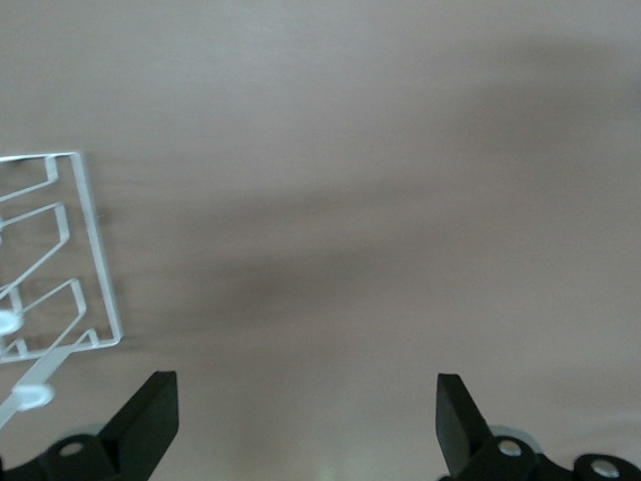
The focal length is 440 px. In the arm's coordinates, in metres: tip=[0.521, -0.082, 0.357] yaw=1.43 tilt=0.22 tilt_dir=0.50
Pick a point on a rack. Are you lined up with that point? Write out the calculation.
Rack: pixel (51, 266)
Spot straight below the gripper: (286, 188)
Offset right in the image ≈ -0.267 m
Offset up in the image ≈ -0.077 m
Image right, in the arm's axes = (cos(yaw), sin(yaw)) = (cos(1.43), sin(1.43)) = (0.140, 0.990)
Image up, in the arm's axes = (-sin(yaw), cos(yaw)) = (-0.990, 0.140)
Move = offset right * image right + offset up * image up = -0.267 * (0.140, 0.990) + (-0.077) * (-0.990, 0.140) = (0.039, -0.275) m
New position = tip + move = (0.521, -0.082) + (0.039, -0.275) = (0.560, -0.357) m
Length of the move = sqrt(0.039^2 + (-0.275)^2) = 0.278 m
Lined up (within 0.02 m)? 0.278 >= 0.02, so no
